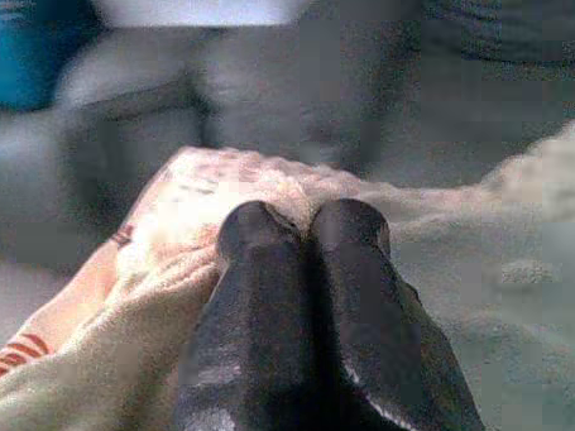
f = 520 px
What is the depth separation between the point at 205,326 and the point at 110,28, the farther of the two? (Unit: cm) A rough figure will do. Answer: 71 centimetres
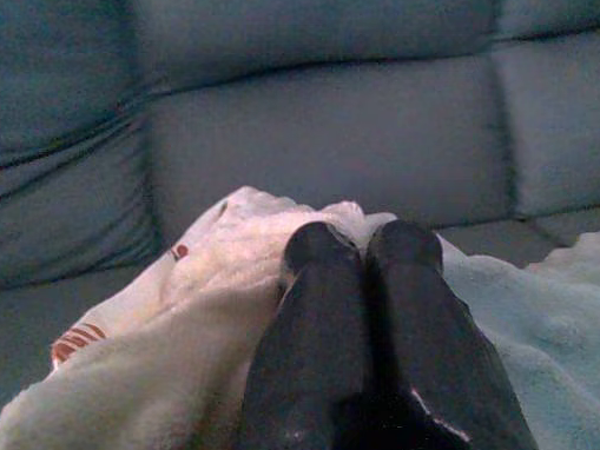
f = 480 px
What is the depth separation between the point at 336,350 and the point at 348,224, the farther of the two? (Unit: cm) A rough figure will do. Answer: 4 centimetres
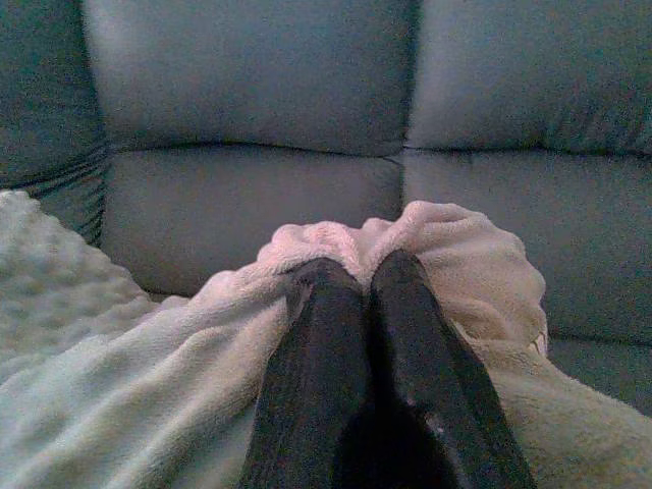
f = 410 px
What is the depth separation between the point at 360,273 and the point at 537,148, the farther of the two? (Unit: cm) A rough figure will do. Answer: 50 centimetres
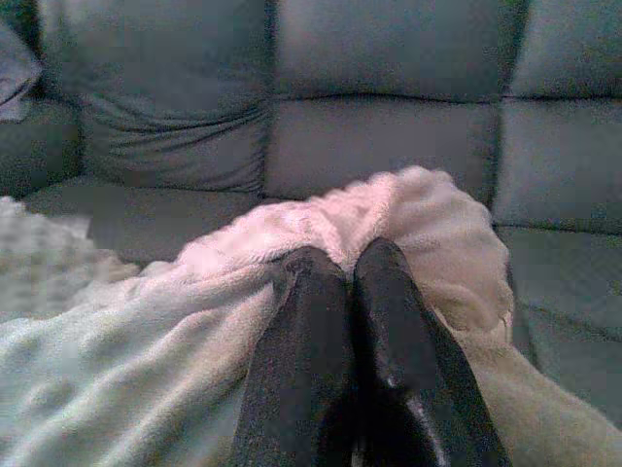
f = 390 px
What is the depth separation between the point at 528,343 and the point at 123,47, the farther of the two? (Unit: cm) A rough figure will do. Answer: 34 centimetres
